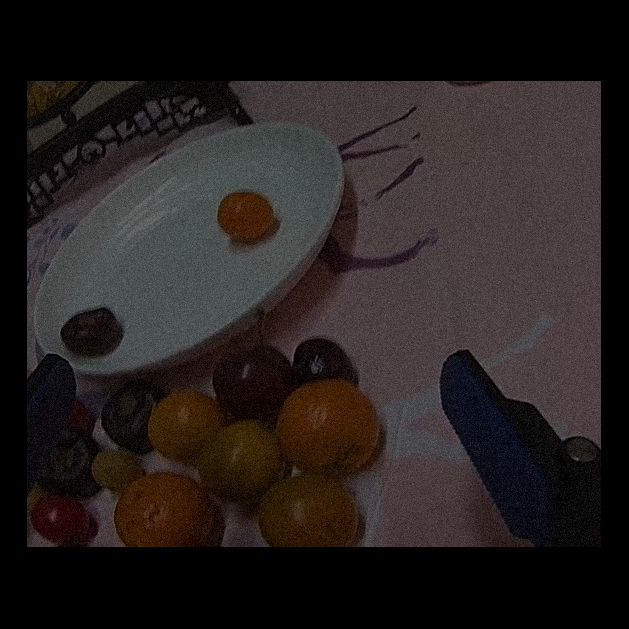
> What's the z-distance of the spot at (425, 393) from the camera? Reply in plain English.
Close to 0.195m.
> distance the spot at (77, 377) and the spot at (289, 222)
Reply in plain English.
It comes to 0.188m.
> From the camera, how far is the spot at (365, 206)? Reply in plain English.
0.290m.
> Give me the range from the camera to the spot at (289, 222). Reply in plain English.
0.303m or so.
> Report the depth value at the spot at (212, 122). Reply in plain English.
About 0.508m.
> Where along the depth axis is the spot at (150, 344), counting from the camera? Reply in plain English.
Its depth is about 0.271m.
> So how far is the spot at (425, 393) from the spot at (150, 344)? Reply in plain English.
Just about 0.170m.
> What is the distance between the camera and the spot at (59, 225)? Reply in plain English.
It's roughly 0.479m from the lens.
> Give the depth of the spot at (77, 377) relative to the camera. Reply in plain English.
I'd estimate 0.289m.
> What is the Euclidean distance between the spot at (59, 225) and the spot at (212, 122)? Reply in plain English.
About 0.232m apart.
